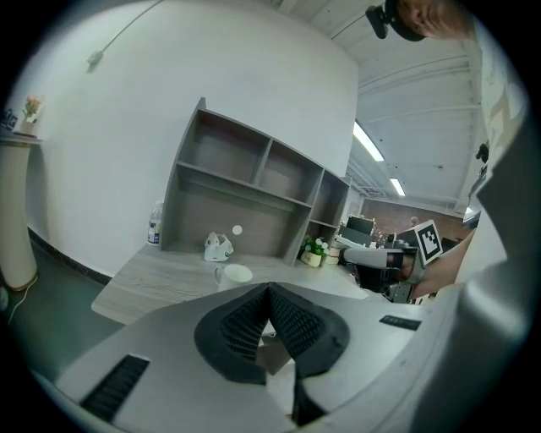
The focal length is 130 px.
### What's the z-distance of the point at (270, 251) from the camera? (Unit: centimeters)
The camera is 74.3 centimeters from the point at (270, 251).

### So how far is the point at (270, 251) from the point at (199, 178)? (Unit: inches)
About 21.5 inches.

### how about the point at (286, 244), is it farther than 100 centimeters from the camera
No

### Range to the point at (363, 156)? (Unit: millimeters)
Approximately 2675 millimeters.

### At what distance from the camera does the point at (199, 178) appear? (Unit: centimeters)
50.8 centimeters or so.

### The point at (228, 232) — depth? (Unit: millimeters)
623 millimeters or so.

